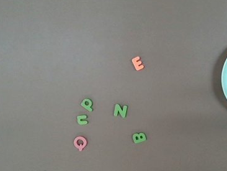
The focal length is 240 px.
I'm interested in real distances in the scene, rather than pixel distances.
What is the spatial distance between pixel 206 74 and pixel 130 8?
25.0cm

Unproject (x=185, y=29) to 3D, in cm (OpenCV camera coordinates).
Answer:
(17.7, -13.8, 58.5)

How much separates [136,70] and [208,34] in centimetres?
20.0

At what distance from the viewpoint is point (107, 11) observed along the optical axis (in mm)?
600

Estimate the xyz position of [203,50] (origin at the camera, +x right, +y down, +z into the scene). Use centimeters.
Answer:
(22.5, -8.7, 58.5)

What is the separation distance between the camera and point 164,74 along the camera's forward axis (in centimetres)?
59.9

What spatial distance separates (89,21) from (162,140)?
35.3 cm

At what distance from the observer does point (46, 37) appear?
620mm

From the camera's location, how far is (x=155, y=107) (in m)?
0.608

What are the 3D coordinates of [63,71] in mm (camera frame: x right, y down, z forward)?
(-125, -34, 623)

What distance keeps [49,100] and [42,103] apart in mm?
20

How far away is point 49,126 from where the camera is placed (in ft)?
2.095

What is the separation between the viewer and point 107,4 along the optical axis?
1.966ft

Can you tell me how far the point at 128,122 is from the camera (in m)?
0.617

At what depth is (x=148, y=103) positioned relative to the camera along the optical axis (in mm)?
609

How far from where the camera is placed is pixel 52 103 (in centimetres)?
63.3

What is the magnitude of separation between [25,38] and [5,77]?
0.363 feet

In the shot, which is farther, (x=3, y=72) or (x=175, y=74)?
(x=3, y=72)

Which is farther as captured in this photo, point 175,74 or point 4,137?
point 4,137

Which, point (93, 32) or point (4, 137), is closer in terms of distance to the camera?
point (93, 32)

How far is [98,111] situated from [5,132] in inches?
10.02
